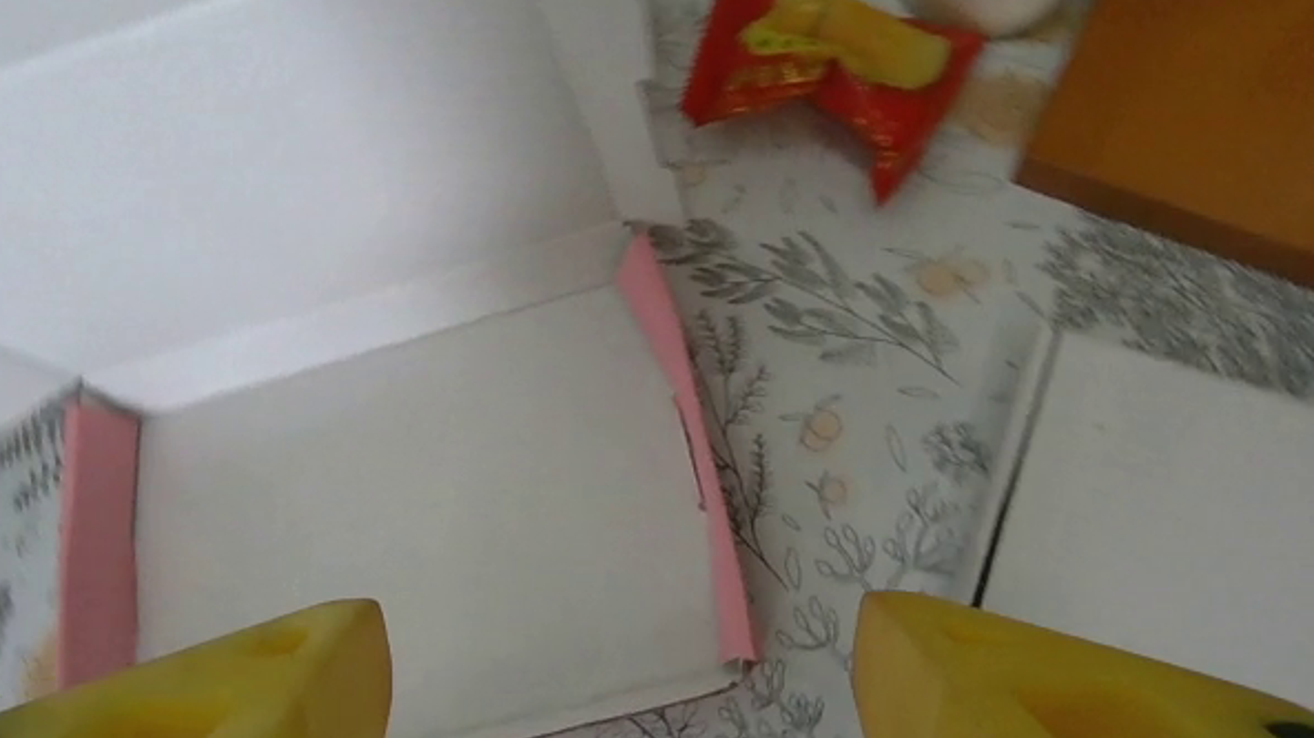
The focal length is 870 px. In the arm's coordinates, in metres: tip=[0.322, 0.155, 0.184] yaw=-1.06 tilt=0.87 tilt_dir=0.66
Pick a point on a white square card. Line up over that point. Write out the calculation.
White square card: pixel (1182, 508)
Where the gripper would land: (720, 668)
Error right in the picture ≈ 0.118 m
Error up in the picture ≈ 0.034 m
Picture right, in the arm's axes = (cos(yaw), sin(yaw)) = (cos(-1.06), sin(-1.06)) = (0.489, -0.872)
Picture up, in the arm's axes = (-sin(yaw), cos(yaw)) = (0.872, 0.489)
Move = error right × picture right + error up × picture up = 0.118 × (0.489, -0.872) + 0.034 × (0.872, 0.489) = (0.087, -0.086) m
Goal = tip + move = (0.322, 0.155) + (0.087, -0.086) = (0.409, 0.069) m
Length of the move = √(0.087² + (-0.086)²) = 0.122 m
Lined up to begin with (within 0.02 m)? 0.122 ≥ 0.02, so no
